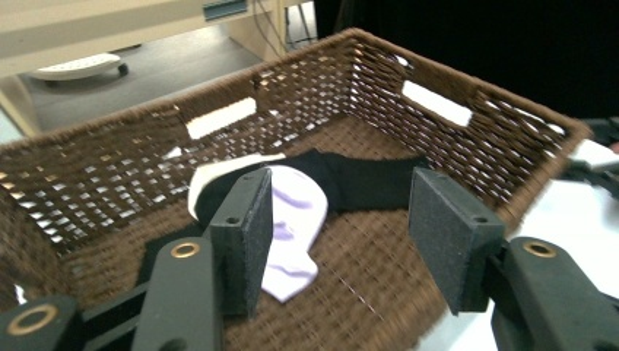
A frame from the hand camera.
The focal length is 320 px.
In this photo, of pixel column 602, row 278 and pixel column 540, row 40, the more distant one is pixel column 540, row 40.
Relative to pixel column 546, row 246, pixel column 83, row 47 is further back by 1139 mm.
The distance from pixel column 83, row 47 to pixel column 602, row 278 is 1574 mm.
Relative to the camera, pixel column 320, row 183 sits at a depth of 326 mm.
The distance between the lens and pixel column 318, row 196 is 307 mm.
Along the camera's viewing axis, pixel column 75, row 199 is 274 mm out.
